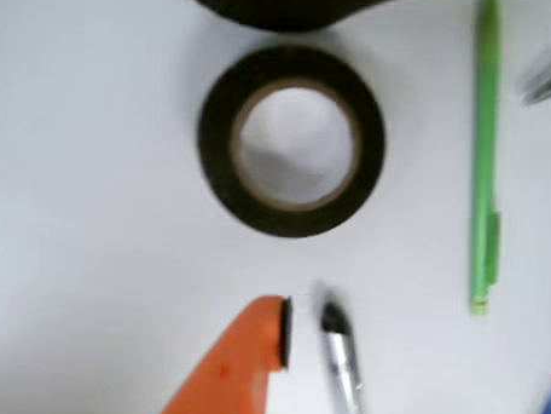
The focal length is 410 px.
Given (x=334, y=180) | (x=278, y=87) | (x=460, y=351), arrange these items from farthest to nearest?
(x=460, y=351) > (x=334, y=180) > (x=278, y=87)

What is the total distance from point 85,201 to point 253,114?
6.0 centimetres

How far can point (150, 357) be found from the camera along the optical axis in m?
0.159

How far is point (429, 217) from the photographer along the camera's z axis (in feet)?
0.556

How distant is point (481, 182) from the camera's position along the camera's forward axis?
0.541 ft

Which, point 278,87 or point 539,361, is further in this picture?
point 539,361

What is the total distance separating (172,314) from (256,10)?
0.106 metres

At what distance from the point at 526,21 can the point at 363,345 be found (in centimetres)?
15.2

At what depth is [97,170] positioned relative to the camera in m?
0.138

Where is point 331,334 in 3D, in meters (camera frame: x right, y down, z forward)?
(0.022, 0.051, 0.162)

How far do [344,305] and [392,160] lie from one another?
0.210 feet

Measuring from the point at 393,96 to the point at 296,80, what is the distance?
0.148 feet

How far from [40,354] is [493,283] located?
0.581 feet

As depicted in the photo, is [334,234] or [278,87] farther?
[334,234]

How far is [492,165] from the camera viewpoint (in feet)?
0.533

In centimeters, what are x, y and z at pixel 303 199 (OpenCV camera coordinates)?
(1.1, -0.3, 15.5)

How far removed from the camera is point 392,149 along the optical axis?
15.7 centimetres

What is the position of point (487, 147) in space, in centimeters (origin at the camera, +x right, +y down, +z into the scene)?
(8.7, -2.5, 16.0)

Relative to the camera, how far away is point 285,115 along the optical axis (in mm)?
145

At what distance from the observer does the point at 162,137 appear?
0.139 meters

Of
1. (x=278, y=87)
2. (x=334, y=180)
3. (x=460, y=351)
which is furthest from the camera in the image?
(x=460, y=351)

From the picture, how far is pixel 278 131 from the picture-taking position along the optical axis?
0.146 meters

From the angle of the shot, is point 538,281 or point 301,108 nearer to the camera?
point 301,108
